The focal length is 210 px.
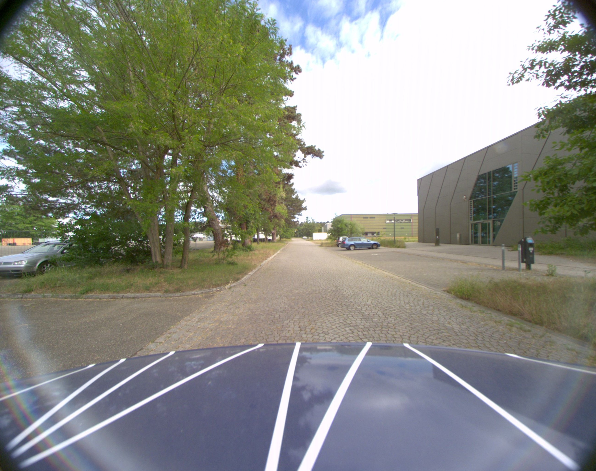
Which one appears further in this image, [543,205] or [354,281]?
[354,281]

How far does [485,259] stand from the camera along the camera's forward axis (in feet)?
41.5

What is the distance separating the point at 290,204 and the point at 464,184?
80.6 feet

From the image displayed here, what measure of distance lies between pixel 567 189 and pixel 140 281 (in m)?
10.6

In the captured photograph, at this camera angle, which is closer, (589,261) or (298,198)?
(589,261)

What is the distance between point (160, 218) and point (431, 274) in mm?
10437

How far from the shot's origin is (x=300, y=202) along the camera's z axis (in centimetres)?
4359

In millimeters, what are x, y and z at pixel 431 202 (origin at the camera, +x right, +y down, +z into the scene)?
(18981, -4656, 29641)

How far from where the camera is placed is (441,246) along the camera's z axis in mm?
23328

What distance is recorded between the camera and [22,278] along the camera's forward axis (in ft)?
26.7

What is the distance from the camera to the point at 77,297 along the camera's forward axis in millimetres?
5630

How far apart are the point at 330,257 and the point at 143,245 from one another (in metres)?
12.1

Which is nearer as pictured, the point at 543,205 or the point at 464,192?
the point at 543,205

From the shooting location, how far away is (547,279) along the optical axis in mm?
7473

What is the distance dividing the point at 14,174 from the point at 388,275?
1271 cm

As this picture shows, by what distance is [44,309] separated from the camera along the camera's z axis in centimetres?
524

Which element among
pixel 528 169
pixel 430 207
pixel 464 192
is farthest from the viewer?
pixel 430 207

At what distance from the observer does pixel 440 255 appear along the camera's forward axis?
51.6 feet

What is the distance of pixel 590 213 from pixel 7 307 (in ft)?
42.4

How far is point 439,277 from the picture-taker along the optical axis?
8.64 m

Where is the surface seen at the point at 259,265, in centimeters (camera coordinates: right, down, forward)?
(-214, 168, 1183)

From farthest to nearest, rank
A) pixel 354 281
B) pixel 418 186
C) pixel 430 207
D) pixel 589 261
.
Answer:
1. pixel 418 186
2. pixel 430 207
3. pixel 589 261
4. pixel 354 281

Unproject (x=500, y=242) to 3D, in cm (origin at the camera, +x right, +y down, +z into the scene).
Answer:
(1905, 70, 1959)
